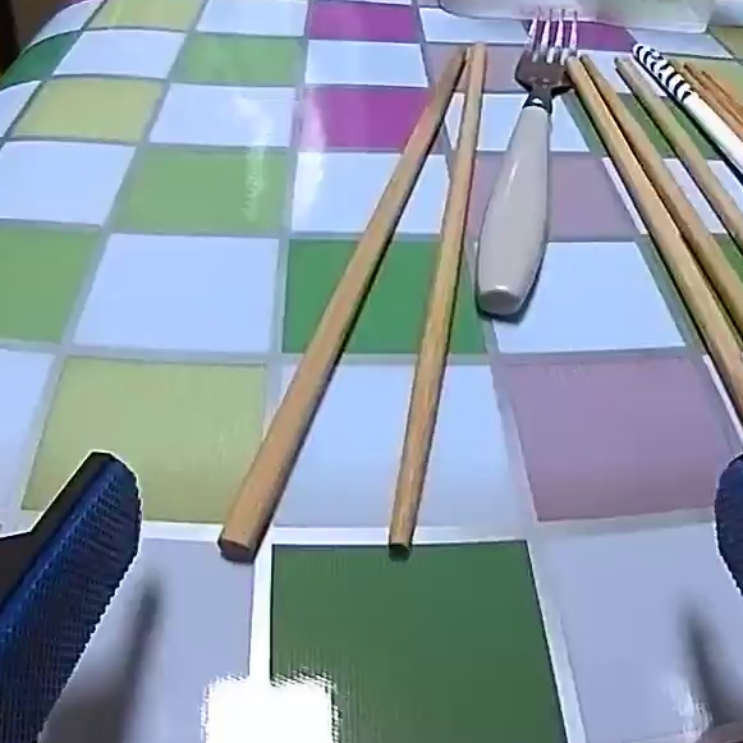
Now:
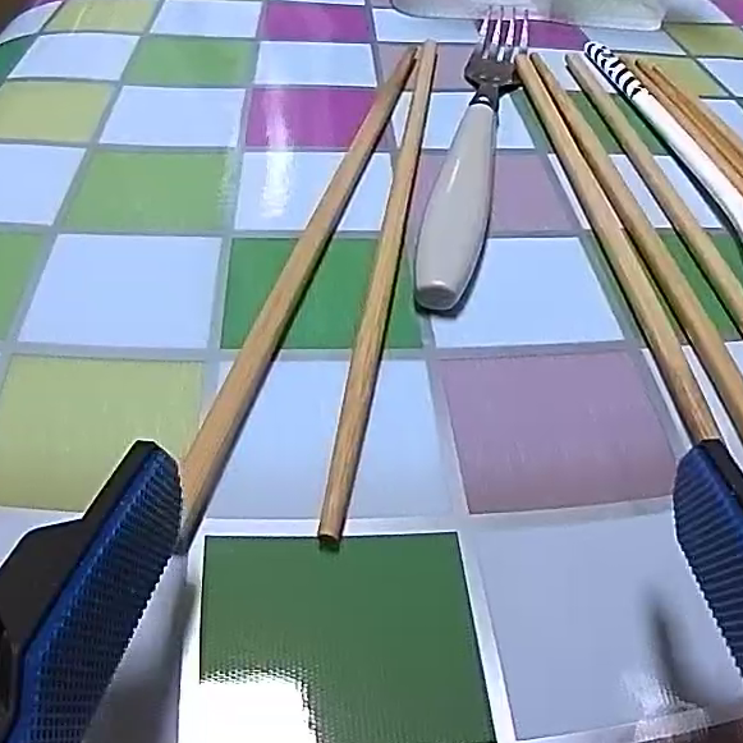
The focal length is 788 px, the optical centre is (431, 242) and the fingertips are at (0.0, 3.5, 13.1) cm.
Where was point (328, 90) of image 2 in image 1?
[378, 90]
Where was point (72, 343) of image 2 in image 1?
[129, 346]
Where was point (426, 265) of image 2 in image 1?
[488, 269]
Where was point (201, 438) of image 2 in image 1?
[267, 444]
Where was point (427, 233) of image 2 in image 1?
[487, 237]
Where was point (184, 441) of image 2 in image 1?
[249, 448]
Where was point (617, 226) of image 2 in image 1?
[673, 231]
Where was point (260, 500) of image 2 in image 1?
[328, 508]
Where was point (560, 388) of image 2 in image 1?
[624, 394]
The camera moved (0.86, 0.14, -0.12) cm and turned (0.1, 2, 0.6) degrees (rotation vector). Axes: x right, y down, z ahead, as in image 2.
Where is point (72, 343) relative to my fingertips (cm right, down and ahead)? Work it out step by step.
In image 1: (129, 346)
Lens distortion: too large to triangulate
Depth ≈ 17.2 cm
Right of the camera ≈ -8.5 cm
Down from the camera ≈ 2.4 cm
From the fingertips = (right, down, depth) − fingertips = (-8.5, 2.4, 17.2) − (0.0, 3.5, 13.1) = (-8.5, -1.1, 4.1) cm
Would closing now pinch that exact spot? no
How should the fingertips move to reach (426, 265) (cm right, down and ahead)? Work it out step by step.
In image 1: (488, 269)
Lens distortion: small
Corrected for the turn = (488, 269) rotated by (-0.1, -2, -0.6) degrees = (461, 270)
Shift in x = 461 − 426 = 35 px
Pixels from centre = 461 − 431 = 30 px
Depth = (focal length × move right − pixels from centre × move ahead) ÷ shift = (788 × 0.86 − 30 × (-0.12)) ÷ 35 = (677.68 − (-3.6)) ÷ 35 = 681.28 ÷ 35 = 19.5 cm
Right of the camera = (x − centre x) × depth ÷ focal length = (426 − 431) × 19.5 ÷ 788 = -0.1 cm
Down from the camera = (y − centre y) × depth ÷ focal length = (265 − 242) × 19.5 ÷ 788 = 0.6 cm
From the fingertips = (right, down, depth) − fingertips = (-0.1, 0.6, 19.5) − (0.0, 3.5, 13.1) = (-0.1, -2.9, 6.4) cm
Would closing now pinch that exact spot? no
